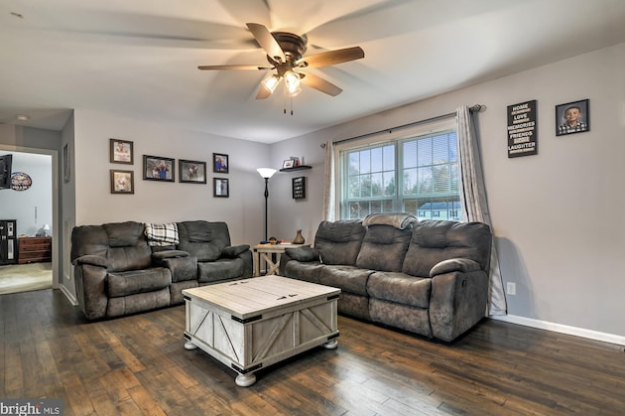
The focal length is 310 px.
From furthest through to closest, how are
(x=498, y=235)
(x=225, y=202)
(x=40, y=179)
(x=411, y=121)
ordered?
(x=40, y=179)
(x=225, y=202)
(x=411, y=121)
(x=498, y=235)

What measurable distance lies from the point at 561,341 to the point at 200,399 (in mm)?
2838

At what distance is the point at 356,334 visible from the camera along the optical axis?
283 centimetres

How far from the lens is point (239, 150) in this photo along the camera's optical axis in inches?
221

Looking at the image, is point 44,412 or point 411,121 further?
point 411,121

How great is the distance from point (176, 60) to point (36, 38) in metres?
0.97

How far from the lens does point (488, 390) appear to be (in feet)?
6.13

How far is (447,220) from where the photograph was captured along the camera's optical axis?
10.9 feet

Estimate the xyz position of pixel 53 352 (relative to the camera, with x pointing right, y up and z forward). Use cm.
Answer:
(-205, -114, 246)

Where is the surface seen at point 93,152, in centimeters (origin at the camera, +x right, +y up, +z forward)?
(-282, 71, 403)

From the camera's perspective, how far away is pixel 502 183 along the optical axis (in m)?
3.18

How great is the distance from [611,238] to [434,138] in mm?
1866

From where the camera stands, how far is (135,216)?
4.39 meters

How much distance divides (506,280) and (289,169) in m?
3.50

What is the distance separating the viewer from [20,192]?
7557 mm

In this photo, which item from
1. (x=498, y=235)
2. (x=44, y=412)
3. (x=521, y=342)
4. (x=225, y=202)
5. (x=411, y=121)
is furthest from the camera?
(x=225, y=202)

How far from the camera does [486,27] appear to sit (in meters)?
2.30

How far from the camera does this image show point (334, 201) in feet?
15.6

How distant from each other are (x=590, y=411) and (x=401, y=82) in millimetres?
2922

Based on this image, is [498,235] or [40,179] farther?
[40,179]

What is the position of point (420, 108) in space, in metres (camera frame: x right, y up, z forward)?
(1.30, 1.20, 3.78)

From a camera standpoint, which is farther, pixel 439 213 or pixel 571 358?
pixel 439 213

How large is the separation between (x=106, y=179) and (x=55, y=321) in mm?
1799
